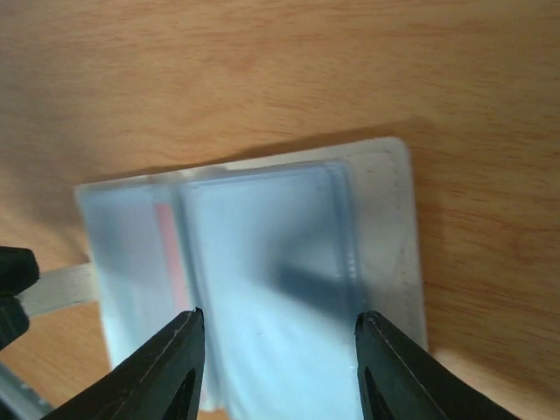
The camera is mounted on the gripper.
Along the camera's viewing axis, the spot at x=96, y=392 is 5.6 cm out.
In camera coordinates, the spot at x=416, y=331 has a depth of 9.8 cm.
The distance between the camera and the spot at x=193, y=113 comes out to 12.5 cm.
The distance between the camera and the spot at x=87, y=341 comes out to 20.4 cm.
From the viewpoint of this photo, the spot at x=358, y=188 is 9.6 cm away.
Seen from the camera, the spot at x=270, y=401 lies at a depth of 12.6 cm.
